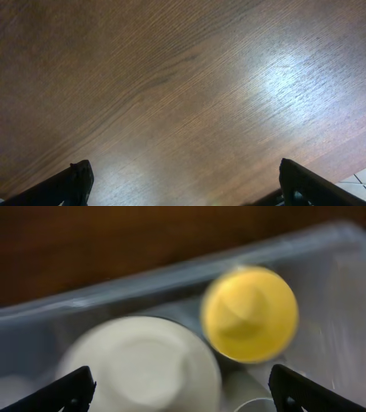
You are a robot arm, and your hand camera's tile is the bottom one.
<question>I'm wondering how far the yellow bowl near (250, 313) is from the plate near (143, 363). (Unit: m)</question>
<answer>0.177</answer>
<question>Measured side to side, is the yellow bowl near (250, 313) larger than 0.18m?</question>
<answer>No</answer>
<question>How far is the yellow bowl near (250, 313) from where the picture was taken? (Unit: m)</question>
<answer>0.276</answer>
